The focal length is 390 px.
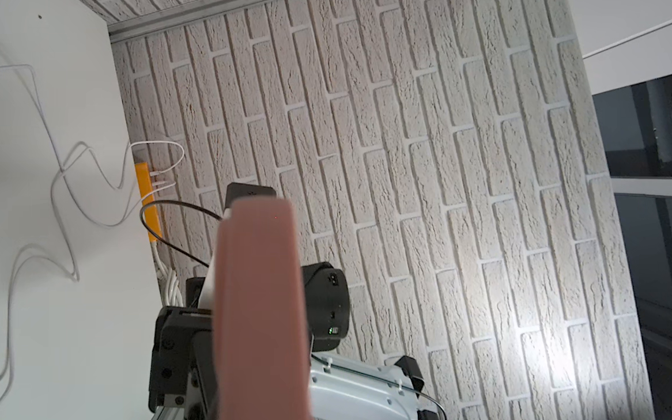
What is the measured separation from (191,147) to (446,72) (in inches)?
21.36

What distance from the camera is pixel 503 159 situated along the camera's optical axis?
851 millimetres

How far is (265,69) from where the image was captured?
775mm

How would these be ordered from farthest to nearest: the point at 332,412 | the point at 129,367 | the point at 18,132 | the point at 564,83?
the point at 564,83 → the point at 129,367 → the point at 18,132 → the point at 332,412

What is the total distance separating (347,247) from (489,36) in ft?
1.602

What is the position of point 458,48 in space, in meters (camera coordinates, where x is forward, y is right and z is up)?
(0.816, 0.237, 0.308)

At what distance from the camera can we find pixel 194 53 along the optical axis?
753mm

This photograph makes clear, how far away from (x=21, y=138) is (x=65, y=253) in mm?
146

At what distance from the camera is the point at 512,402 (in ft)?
2.995

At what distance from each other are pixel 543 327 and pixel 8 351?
0.914m

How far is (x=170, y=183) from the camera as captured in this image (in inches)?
30.76

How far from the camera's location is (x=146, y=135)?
76.2cm

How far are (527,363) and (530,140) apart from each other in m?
0.421

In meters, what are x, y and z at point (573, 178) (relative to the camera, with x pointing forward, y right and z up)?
(0.869, 0.453, 0.066)

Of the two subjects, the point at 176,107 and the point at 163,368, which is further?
the point at 176,107

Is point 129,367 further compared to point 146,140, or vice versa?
point 146,140

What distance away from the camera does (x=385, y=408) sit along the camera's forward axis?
420 mm

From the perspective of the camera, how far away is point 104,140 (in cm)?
59.6

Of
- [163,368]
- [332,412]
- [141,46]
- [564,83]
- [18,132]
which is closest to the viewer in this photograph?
[332,412]

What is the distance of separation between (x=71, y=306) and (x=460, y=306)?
71.8cm

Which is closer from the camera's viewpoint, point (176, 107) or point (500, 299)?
point (176, 107)

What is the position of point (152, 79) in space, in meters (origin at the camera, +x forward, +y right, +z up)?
(0.749, -0.391, 0.260)

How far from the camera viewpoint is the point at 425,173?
32.96 inches
